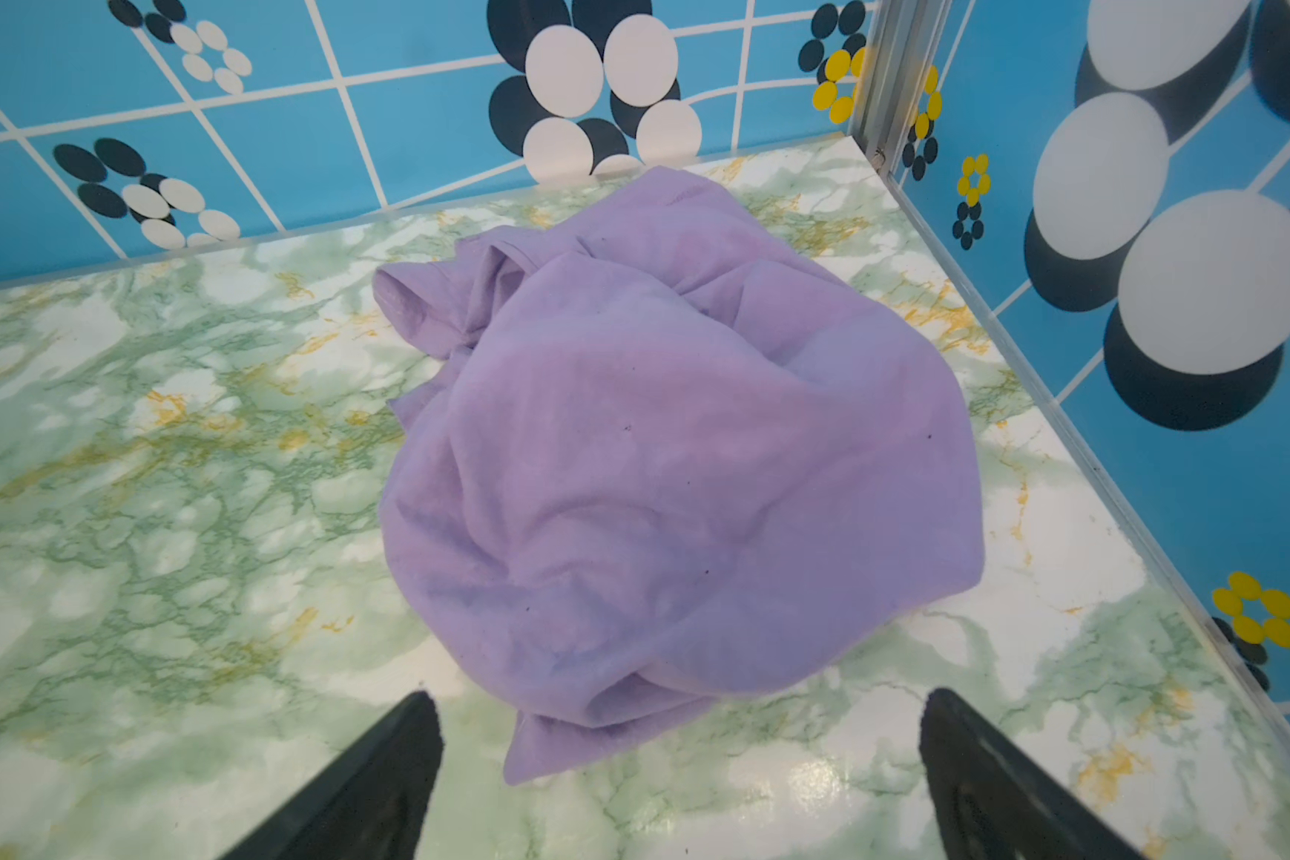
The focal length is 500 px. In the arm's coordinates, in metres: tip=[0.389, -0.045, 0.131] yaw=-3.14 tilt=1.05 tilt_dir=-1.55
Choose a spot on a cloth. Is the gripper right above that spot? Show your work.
Cloth: at (666, 462)
Spot straight below the gripper: (673, 751)
Gap right in the picture ≈ -0.001 m
Gap up in the picture ≈ 0.086 m
Picture right, in the arm's axes = (cos(yaw), sin(yaw)) = (cos(-3.14), sin(-3.14)) = (-1.000, -0.002)
Picture up, in the arm's axes = (-sin(yaw), cos(yaw)) = (0.002, -1.000)
Move = gap right × picture right + gap up × picture up = -0.001 × (-1.000, -0.002) + 0.086 × (0.002, -1.000) = (0.001, -0.086) m
Goal = tip + move = (0.389, -0.045) + (0.001, -0.086) = (0.390, -0.131) m
Length of the move = √(0.001² + (-0.086)²) = 0.086 m
Lined up (within 0.02 m)? 0.086 ≥ 0.02, so no
